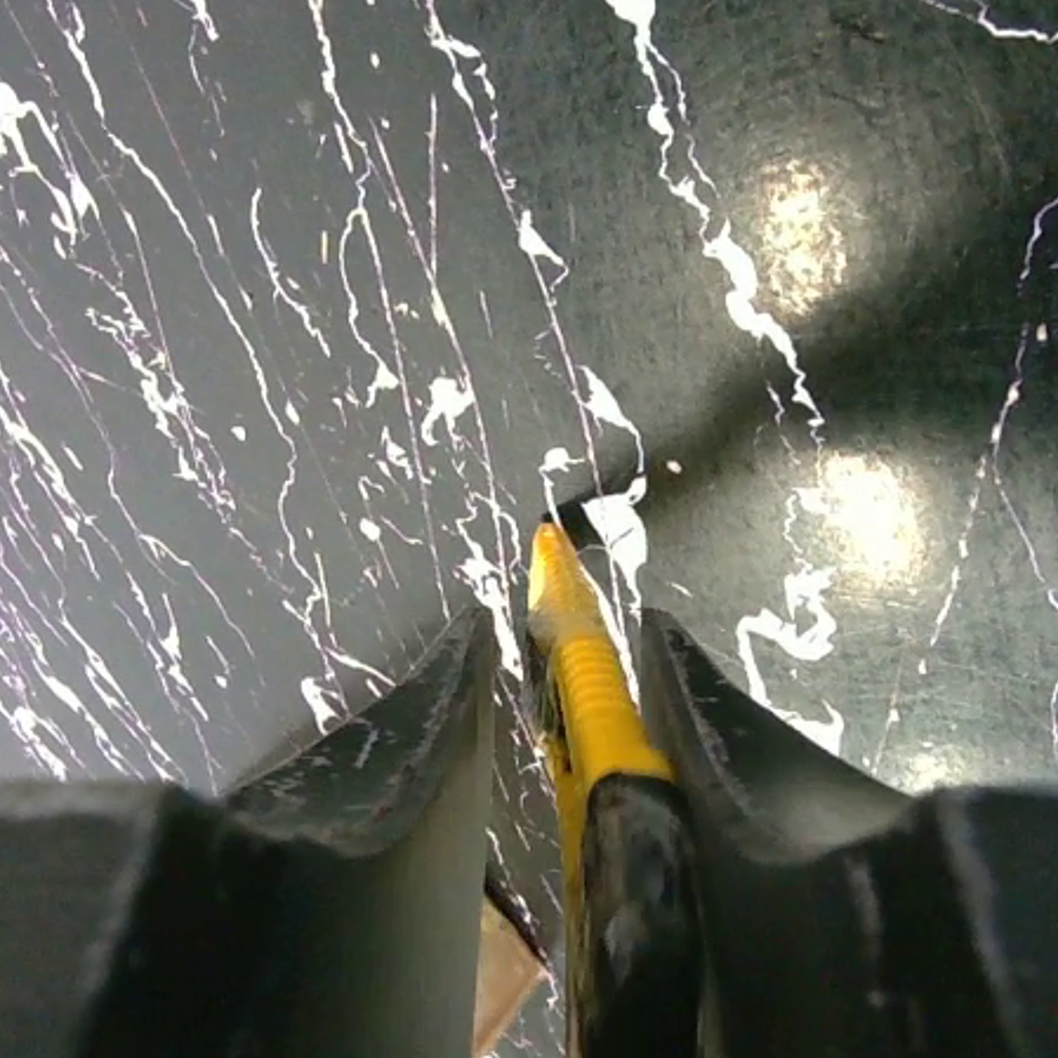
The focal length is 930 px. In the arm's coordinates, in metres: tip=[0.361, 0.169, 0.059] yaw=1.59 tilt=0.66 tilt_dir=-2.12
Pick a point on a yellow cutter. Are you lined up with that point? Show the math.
Yellow cutter: pixel (580, 693)
Going straight down, the gripper lands at: (573, 634)
Offset right in the image ≈ 0.012 m
Offset up in the image ≈ 0.005 m (measured in the arm's xy plane; from this camera angle, the point appears below the landing spot)
Image right, in the arm's axes = (cos(yaw), sin(yaw)) = (cos(1.59), sin(1.59)) = (-0.019, 1.000)
Image up, in the arm's axes = (-sin(yaw), cos(yaw)) = (-1.000, -0.019)
Move = offset right * image right + offset up * image up = 0.012 * (-0.019, 1.000) + 0.005 * (-1.000, -0.019) = (-0.005, 0.012) m
Target = tip + move = (0.361, 0.169) + (-0.005, 0.012) = (0.356, 0.181) m
Length of the move = sqrt((-0.005)^2 + 0.012^2) = 0.013 m
Lined up (within 0.02 m)? 0.013 < 0.02, so yes
